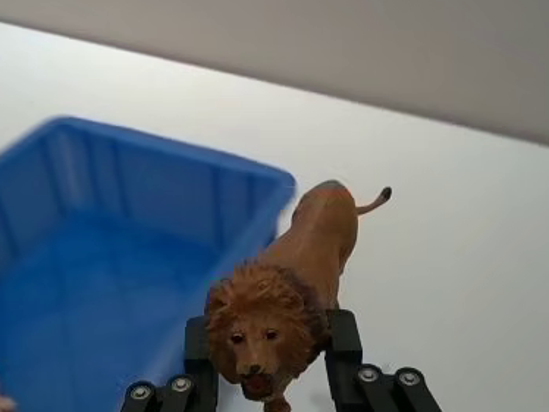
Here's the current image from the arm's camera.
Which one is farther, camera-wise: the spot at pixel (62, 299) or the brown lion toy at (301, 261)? I think the spot at pixel (62, 299).
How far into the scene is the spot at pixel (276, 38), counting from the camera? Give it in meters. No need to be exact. Looks like 0.57 m.
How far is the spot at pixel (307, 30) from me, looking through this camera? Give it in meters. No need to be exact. I'd say 0.55 m.
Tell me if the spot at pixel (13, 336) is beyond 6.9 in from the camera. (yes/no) yes
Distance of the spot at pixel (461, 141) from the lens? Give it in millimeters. 511 mm, roughly.
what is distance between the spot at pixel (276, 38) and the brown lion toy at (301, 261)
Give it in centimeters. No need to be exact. About 44 cm.
